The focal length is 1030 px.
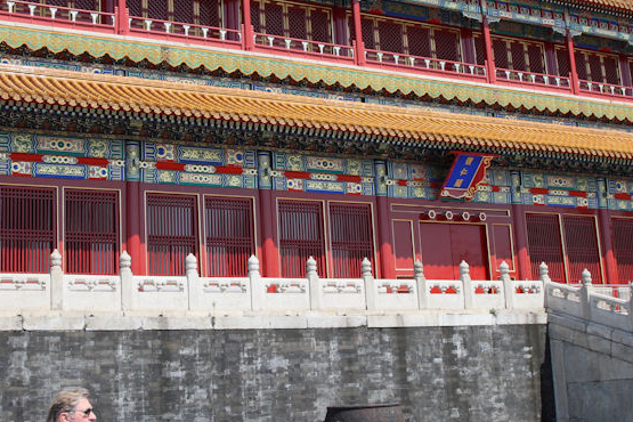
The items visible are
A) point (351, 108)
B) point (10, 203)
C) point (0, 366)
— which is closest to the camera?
point (0, 366)

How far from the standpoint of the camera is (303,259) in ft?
70.9

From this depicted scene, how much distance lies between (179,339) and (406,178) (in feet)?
27.0

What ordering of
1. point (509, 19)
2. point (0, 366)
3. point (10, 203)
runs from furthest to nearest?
point (509, 19) → point (10, 203) → point (0, 366)

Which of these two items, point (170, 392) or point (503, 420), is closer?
point (170, 392)

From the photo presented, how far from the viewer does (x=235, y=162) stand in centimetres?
2094

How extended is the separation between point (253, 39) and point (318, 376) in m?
8.42

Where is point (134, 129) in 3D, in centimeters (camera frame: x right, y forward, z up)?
(-353, 1978, 158)

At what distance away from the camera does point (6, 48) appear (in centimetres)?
1958

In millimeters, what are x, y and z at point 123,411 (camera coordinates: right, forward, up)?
(-2924, 15776, -3027)

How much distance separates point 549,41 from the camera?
28173 millimetres

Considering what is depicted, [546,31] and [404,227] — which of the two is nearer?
[404,227]

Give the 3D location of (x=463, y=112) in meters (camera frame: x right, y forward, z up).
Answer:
(3.59, 25.10, 2.41)

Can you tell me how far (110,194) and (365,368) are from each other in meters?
5.87

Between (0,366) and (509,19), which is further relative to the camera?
(509,19)

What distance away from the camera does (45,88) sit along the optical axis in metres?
18.5

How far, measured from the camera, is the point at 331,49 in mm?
24104

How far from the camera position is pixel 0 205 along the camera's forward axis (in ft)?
60.9

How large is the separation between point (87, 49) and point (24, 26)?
1.27 m

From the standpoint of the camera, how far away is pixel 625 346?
1871cm

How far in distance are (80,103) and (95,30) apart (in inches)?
128

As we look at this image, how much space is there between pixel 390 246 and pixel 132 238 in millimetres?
5877

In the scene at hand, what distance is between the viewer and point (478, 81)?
25.6m
